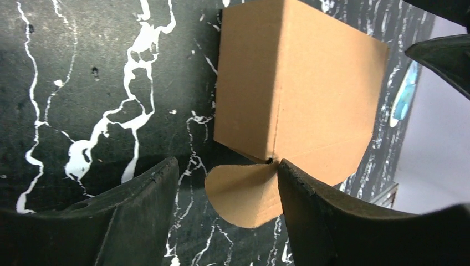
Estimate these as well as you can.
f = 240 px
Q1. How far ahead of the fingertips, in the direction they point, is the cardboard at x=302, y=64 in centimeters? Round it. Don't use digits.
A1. four centimetres

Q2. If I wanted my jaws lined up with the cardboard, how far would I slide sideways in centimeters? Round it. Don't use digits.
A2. right: five centimetres

